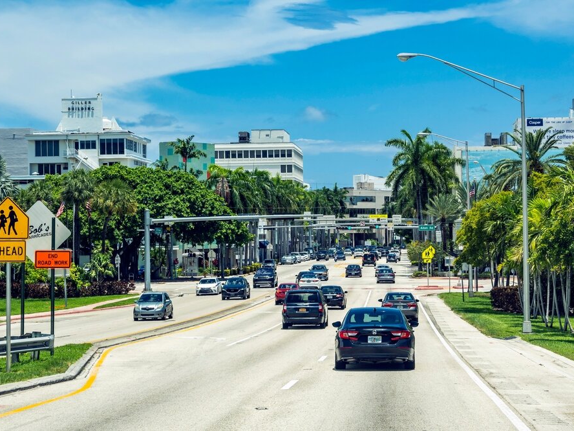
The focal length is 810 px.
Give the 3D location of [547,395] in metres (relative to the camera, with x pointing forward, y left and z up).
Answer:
(14.96, -4.81, -3.33)

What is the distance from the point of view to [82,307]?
182 ft

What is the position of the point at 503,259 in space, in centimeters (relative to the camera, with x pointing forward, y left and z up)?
(4837, -1296, -265)

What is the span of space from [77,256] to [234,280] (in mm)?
22096

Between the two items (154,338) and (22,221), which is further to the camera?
(154,338)

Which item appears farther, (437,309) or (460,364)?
(437,309)

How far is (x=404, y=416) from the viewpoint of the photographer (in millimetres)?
12630

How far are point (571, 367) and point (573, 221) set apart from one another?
688 cm

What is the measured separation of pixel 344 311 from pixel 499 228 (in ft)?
32.4

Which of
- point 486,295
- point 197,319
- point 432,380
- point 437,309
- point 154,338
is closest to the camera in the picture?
point 432,380

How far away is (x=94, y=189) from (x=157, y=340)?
1727 inches

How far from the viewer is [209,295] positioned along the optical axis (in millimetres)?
66570

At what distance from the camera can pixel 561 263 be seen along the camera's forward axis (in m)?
27.4

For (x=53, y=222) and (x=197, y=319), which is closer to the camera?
(x=53, y=222)

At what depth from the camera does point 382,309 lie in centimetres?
2052

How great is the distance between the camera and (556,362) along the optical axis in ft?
69.7

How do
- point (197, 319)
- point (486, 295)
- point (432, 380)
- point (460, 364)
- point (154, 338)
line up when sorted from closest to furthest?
point (432, 380), point (460, 364), point (154, 338), point (197, 319), point (486, 295)

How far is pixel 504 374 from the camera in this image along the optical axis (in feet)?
60.7

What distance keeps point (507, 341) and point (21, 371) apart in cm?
1753

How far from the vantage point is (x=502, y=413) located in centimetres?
1282

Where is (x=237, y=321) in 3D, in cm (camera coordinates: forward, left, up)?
(3984, 243, -522)

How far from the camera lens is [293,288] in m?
52.4

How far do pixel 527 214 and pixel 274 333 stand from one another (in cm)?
1105
